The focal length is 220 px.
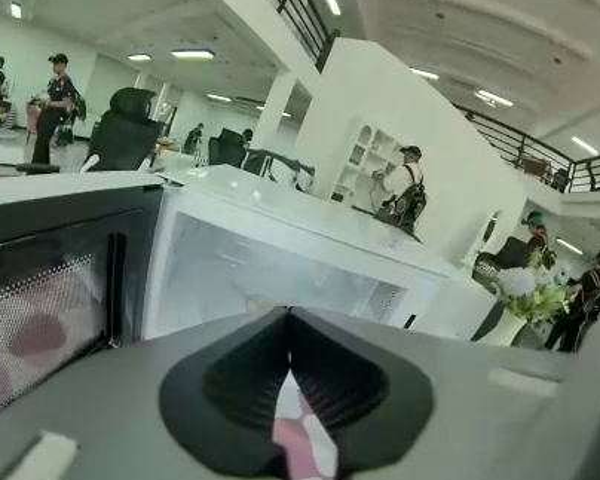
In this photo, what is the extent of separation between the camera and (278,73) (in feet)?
9.103

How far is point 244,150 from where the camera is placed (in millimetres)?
2518

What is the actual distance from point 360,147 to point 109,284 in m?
3.025

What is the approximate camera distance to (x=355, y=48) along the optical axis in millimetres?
2965

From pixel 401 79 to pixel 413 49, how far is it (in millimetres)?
2593

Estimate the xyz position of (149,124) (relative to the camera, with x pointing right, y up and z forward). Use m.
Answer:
(-0.718, 0.526, 0.844)

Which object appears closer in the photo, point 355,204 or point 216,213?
point 216,213

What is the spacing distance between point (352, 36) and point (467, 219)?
14.498 ft

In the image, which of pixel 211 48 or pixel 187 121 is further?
pixel 187 121

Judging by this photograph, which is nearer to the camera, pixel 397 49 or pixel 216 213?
pixel 216 213

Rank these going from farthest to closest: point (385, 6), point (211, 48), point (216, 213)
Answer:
1. point (385, 6)
2. point (211, 48)
3. point (216, 213)

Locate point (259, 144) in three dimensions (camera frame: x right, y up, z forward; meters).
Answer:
(-0.601, 1.385, 3.052)

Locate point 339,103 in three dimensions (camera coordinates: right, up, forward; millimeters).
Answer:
(640, 2135, 3097)

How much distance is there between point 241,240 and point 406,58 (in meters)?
6.093

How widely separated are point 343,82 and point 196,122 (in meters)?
3.657

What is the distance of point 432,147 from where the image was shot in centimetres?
289.8

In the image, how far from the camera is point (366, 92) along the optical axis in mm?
2899

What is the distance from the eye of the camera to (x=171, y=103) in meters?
4.403

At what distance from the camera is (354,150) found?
9.070 feet

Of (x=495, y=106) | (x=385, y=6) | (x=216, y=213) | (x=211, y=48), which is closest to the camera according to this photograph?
(x=216, y=213)

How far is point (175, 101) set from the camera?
4425 mm

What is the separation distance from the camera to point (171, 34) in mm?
2345

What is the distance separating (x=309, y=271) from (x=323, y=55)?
14.469 ft
